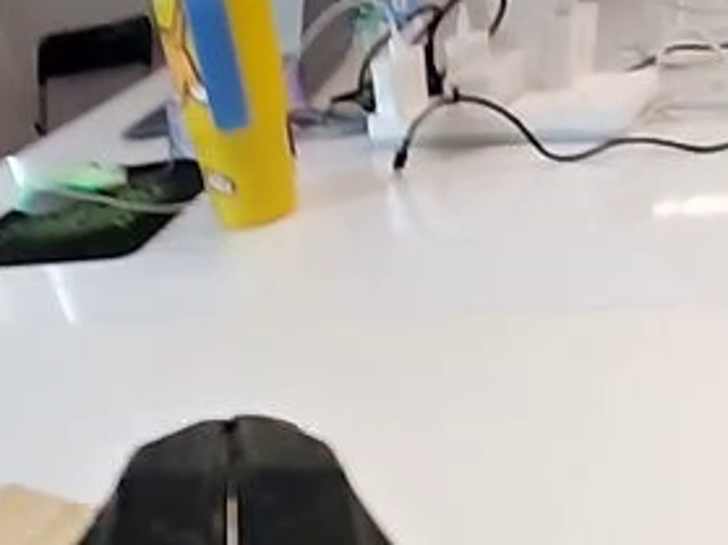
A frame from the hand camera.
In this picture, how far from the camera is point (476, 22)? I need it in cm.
74.5 cm or so.
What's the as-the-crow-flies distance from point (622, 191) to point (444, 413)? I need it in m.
Approximately 0.249 m.
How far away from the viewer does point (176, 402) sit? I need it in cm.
It's 39.2 cm away.
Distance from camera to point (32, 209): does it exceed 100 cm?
no
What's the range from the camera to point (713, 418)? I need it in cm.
I'd say 32.3 cm.
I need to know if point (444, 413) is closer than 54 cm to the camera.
yes
